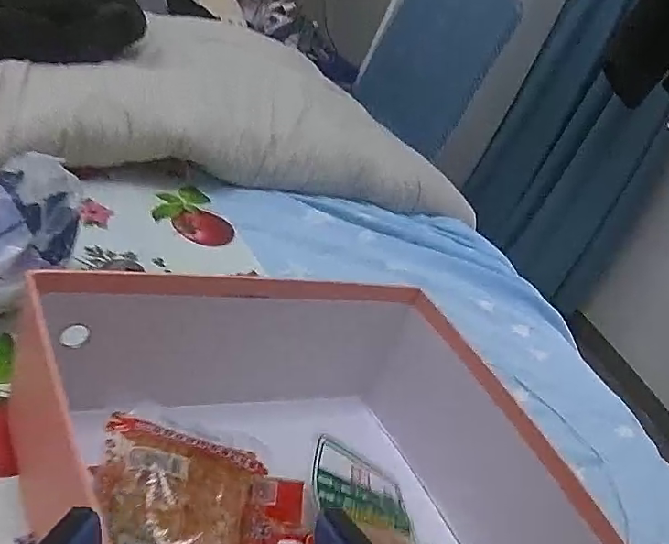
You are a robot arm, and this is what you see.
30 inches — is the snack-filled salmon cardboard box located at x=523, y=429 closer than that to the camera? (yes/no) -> Yes.
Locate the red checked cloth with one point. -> Can't see any red checked cloth.
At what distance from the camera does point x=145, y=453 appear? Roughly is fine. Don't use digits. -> Fourteen inches.
